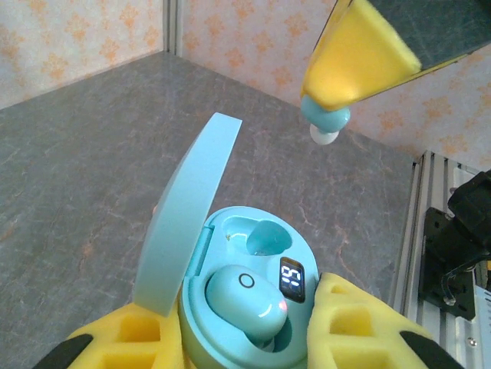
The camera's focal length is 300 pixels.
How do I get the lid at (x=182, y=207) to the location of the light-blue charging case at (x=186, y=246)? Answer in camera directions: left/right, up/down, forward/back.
right by 0.0 cm, down by 0.8 cm and forward by 0.1 cm
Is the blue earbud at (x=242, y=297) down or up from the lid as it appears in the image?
down
